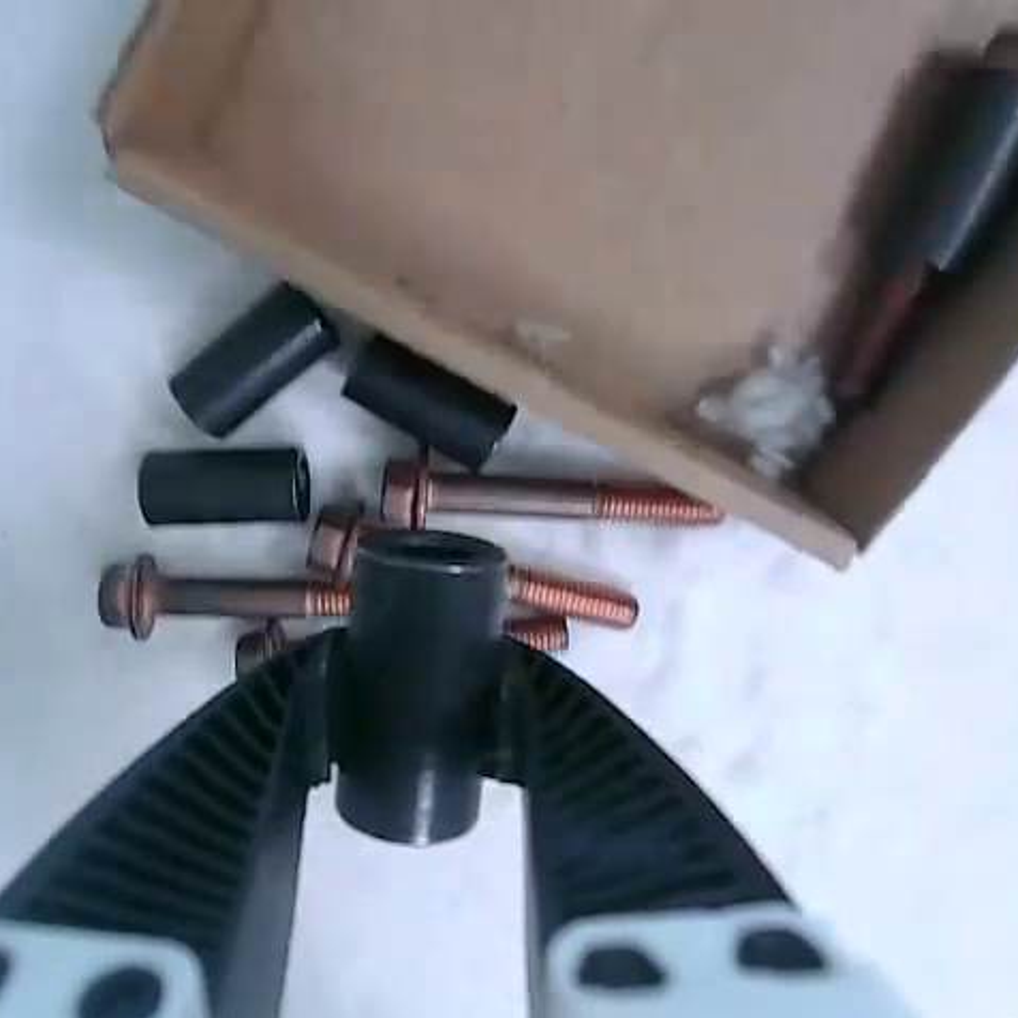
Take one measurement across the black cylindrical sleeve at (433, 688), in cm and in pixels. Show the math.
Physical size ~ 1.9 cm
Edges: (350, 677), (492, 697)
Size in pixels = sqrt((492 - 350)**2 + (697 - 677)**2) = 143 px
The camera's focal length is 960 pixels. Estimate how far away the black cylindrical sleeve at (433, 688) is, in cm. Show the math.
Depth = focal length * physical size / size in pixels = 960 * 1.9 / 143 = 12.8 cm
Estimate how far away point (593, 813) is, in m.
0.094
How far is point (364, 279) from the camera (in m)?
0.173
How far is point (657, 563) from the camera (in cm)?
22.0
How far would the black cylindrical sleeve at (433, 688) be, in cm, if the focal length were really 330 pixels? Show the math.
Depth = focal length * physical size / size in pixels = 330 * 1.9 / 143 = 4.4 cm
